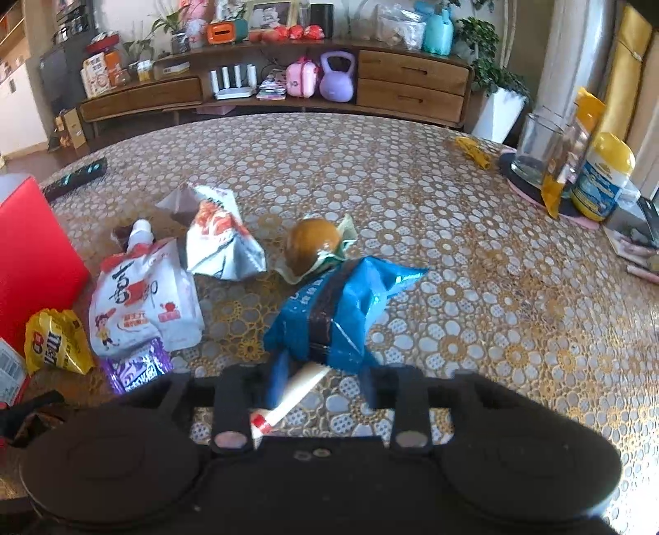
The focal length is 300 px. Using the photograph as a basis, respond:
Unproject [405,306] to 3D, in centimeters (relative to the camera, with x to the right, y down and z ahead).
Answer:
(5.4, 1.7, 19.7)

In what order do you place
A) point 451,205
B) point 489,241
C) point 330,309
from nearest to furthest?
1. point 330,309
2. point 489,241
3. point 451,205

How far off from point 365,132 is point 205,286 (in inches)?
11.46

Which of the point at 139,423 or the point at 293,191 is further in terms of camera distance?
the point at 293,191

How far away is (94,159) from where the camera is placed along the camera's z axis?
0.368 meters

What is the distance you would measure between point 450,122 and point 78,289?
152.0 centimetres

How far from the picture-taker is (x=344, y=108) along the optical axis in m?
1.317

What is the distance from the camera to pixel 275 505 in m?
0.043

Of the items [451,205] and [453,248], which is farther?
[451,205]

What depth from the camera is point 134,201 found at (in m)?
0.279

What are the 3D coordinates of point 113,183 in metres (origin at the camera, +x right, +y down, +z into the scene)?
(-0.265, -0.123, 0.310)

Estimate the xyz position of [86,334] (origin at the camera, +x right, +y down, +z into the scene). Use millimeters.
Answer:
(-175, 40, 176)

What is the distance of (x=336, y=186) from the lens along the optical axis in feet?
0.929

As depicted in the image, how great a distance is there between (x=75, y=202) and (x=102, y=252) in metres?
0.147

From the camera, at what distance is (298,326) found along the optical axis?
131mm

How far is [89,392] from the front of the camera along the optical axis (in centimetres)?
14.9

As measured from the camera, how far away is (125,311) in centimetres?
15.1

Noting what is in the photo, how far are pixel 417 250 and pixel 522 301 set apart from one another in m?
0.093

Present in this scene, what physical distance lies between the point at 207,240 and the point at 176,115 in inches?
74.31

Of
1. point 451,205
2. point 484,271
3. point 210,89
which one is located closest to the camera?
point 484,271

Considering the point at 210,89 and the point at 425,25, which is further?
the point at 210,89

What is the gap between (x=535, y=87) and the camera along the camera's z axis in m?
1.038

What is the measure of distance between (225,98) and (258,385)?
5.868ft
